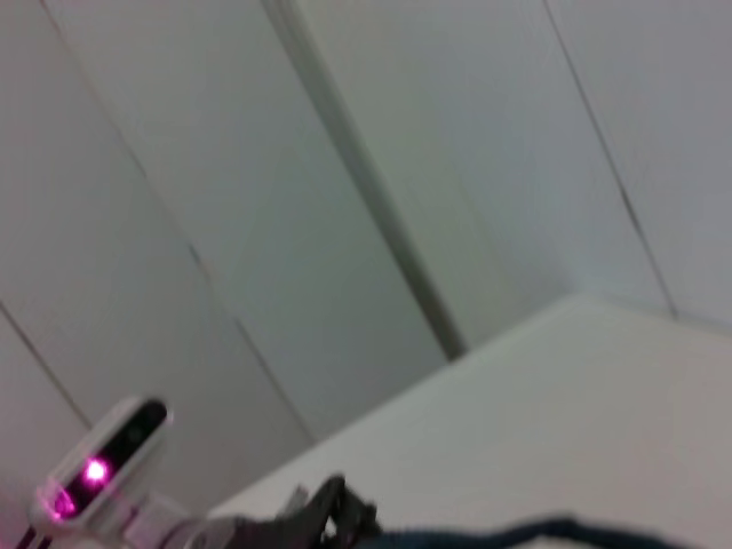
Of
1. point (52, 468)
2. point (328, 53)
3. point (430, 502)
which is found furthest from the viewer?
point (52, 468)

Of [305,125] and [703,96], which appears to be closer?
[703,96]

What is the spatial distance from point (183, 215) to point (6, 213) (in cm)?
31.4

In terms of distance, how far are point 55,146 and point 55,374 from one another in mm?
438

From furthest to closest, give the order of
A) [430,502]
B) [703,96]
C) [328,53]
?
1. [328,53]
2. [430,502]
3. [703,96]

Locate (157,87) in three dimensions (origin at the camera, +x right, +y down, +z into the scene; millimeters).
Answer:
(-398, -349, 1281)

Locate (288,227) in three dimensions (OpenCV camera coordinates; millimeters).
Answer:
(-169, -100, 1375)

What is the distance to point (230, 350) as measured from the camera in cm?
142.7

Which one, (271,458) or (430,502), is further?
(271,458)

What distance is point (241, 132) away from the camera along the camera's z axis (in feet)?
4.319

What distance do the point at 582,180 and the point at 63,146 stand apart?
980 millimetres

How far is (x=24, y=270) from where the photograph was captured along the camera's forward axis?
1315 millimetres

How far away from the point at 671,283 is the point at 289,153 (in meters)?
0.828

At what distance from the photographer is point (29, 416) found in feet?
4.500

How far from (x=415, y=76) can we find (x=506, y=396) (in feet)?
1.503

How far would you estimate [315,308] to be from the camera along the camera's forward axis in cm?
142.7

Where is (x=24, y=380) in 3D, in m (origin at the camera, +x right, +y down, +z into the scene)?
(-0.676, 0.200, 1.354)

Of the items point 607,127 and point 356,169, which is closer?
point 607,127

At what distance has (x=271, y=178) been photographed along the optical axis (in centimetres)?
134.6

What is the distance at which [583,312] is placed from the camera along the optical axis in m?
0.835

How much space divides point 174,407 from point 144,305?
0.728ft

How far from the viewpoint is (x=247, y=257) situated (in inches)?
54.47

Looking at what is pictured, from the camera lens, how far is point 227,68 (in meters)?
1.281
